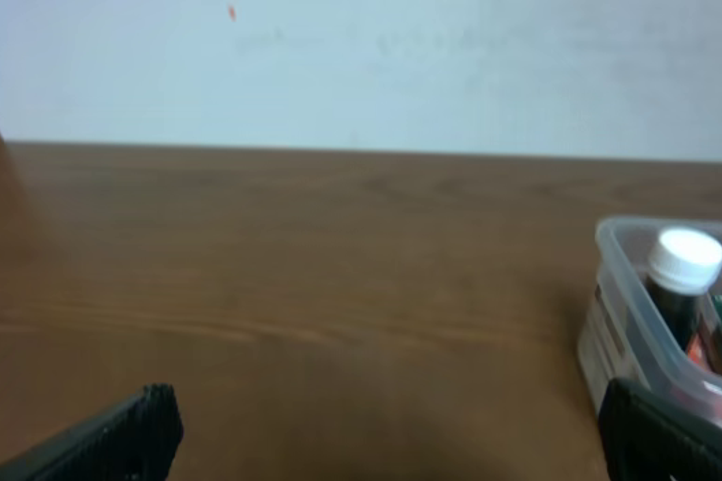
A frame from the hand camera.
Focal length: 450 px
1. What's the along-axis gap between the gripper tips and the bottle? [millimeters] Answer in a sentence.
Along the gripper's pointing direction, the bottle lies ahead of the fingertips by 118 mm.
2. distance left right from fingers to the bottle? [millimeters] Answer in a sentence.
Compared with the fingertips, the bottle sits off to the side by 148 mm right.
